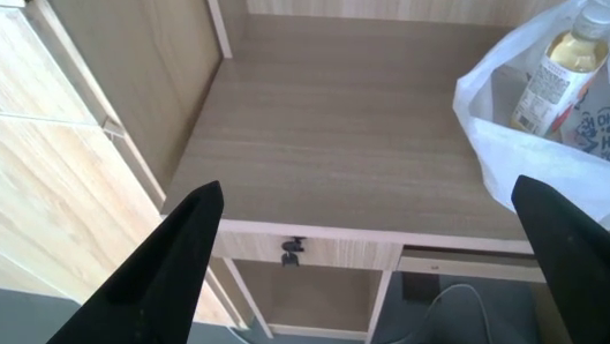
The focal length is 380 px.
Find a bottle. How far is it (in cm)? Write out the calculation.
Position in the image: (573, 60)
Edge pixels: (543, 57), (588, 85)
Span in the image = √((588 - 543)² + (85 - 57)²) = 53 px
Physical span ≈ 6.3 cm
Depth = focal length × physical span / span in the image = 380 × 6.3 / 53 = 45.2 cm
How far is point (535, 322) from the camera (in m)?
1.10
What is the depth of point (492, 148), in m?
0.42
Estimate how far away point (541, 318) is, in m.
1.08
